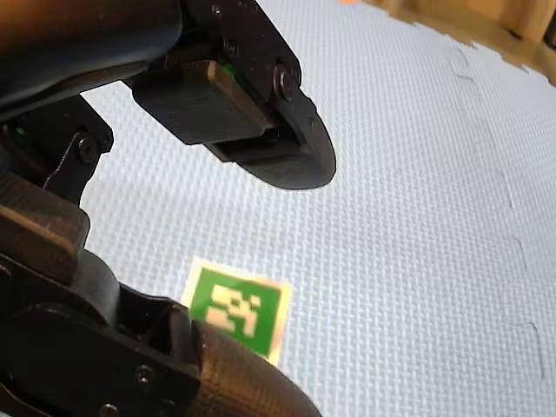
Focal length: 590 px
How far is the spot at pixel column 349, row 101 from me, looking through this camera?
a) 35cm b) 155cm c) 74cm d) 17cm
a)
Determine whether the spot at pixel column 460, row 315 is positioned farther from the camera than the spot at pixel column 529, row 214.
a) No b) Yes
a)
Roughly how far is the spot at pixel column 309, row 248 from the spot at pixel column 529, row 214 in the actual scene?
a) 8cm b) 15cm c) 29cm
b)
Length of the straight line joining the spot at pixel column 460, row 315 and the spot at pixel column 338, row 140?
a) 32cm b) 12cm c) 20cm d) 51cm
b)
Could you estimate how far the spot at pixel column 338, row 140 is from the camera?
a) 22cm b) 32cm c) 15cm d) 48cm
b)
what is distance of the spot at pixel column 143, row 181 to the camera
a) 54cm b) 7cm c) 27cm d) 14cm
c)
